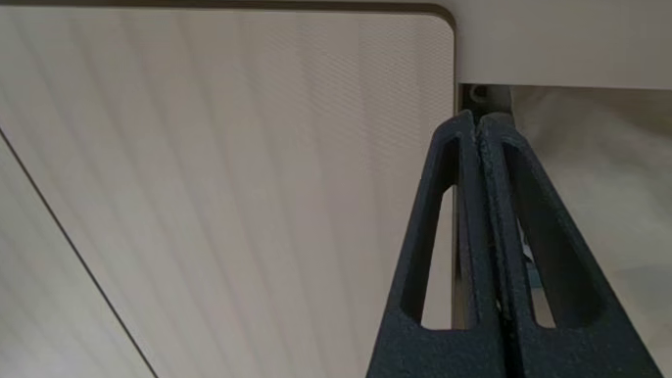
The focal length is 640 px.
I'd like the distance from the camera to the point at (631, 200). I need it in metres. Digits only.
0.688
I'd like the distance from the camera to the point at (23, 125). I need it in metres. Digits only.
0.598
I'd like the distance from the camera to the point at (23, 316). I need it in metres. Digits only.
0.860
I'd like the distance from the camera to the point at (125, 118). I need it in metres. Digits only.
0.564
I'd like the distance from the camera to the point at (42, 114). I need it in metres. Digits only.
0.580
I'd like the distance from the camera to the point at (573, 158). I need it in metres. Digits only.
0.703
